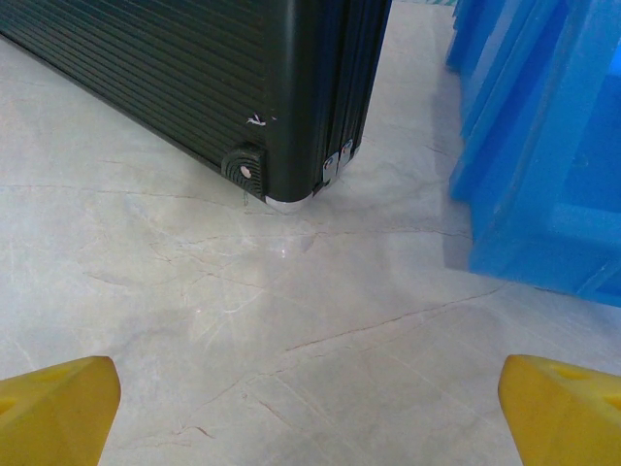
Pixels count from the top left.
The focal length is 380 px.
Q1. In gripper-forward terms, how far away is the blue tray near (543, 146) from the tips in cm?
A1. around 4.5 cm

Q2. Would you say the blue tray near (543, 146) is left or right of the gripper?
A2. right

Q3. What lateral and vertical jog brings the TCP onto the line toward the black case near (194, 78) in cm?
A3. left by 4.3 cm; up by 6.2 cm

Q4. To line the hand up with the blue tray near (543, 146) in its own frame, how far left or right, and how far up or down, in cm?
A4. right by 7.1 cm; up by 4.7 cm

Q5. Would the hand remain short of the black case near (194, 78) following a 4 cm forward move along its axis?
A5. yes

